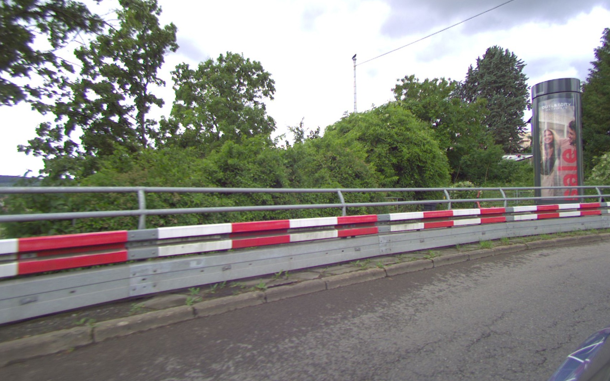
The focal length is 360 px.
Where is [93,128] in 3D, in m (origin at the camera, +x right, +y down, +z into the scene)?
(-8.11, -2.28, 13.34)

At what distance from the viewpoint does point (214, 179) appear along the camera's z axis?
8.28m

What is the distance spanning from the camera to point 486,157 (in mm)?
35710

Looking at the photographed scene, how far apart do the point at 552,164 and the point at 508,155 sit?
31709mm

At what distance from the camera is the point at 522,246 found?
7672 millimetres

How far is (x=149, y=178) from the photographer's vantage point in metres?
6.72

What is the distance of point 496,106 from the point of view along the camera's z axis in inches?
1756

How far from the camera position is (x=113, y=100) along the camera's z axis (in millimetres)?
11652

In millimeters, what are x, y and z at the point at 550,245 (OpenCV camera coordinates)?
(5407, 1155, 8055)

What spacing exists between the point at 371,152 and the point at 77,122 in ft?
37.6

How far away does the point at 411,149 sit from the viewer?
1530 cm

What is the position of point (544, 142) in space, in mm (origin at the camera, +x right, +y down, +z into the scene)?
(8558, -1659, 12932)

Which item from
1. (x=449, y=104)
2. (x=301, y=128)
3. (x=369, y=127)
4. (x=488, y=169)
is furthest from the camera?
(x=488, y=169)

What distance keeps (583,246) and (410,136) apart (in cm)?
851

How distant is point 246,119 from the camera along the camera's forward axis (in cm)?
2055

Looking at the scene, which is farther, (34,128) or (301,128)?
(301,128)

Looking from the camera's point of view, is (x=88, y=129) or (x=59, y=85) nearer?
(x=59, y=85)

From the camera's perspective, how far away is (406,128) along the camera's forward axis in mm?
15850

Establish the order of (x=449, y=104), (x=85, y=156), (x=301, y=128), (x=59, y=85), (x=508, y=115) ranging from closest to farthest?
(x=59, y=85) < (x=85, y=156) < (x=301, y=128) < (x=449, y=104) < (x=508, y=115)

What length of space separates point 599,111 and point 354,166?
70.3 ft

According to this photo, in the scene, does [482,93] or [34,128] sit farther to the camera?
[482,93]

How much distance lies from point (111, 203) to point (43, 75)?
9.79 feet

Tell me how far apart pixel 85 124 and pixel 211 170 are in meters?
7.92
